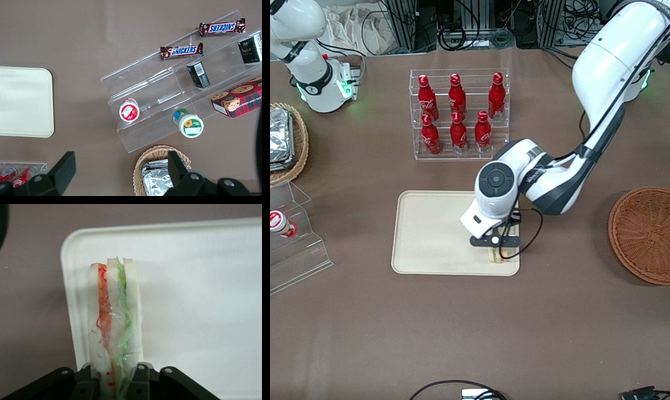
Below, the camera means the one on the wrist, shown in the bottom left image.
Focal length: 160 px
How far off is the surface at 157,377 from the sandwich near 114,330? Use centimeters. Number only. 4.6
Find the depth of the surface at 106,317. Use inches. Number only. 4.3
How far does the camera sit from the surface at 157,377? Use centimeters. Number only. 11.3
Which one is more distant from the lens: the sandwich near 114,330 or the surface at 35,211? surface at 35,211
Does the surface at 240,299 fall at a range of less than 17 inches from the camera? yes
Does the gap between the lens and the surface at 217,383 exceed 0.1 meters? yes
